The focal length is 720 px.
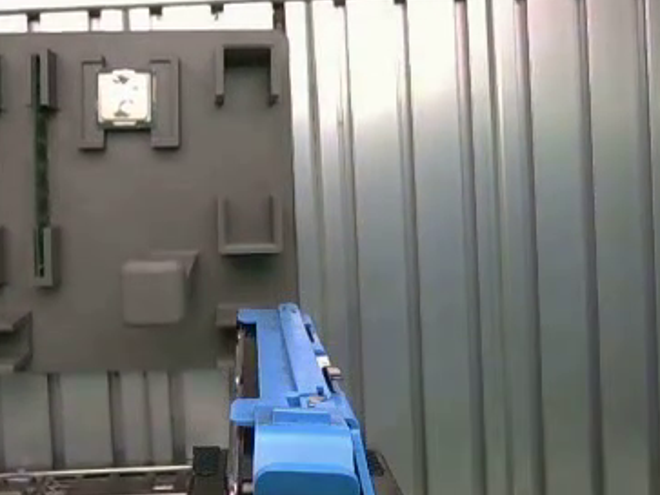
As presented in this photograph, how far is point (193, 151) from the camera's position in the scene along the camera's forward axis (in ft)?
1.476

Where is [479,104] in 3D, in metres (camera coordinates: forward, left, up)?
(0.481, -0.097, 0.094)

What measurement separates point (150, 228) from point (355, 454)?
343 millimetres

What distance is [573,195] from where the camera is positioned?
1.623 ft

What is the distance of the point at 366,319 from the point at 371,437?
0.258 ft

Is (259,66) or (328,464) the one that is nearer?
(328,464)

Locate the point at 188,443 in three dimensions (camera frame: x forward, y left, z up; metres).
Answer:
(0.471, 0.093, -0.128)

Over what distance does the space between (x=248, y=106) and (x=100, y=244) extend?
12.9 cm

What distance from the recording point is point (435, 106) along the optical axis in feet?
1.567

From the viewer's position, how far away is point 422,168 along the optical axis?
0.480 m

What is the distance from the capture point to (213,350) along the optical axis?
463 mm

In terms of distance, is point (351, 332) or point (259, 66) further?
point (351, 332)

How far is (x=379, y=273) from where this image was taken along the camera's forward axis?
481mm

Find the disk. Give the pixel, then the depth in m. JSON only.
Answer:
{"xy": [286, 384], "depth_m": 0.167}

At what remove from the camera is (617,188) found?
49.8 cm

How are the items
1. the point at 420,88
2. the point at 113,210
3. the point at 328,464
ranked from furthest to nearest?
the point at 420,88
the point at 113,210
the point at 328,464

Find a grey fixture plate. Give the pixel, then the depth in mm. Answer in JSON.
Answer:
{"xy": [122, 210], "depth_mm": 447}

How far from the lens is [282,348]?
19.4 cm

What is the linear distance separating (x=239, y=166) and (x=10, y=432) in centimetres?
23.0
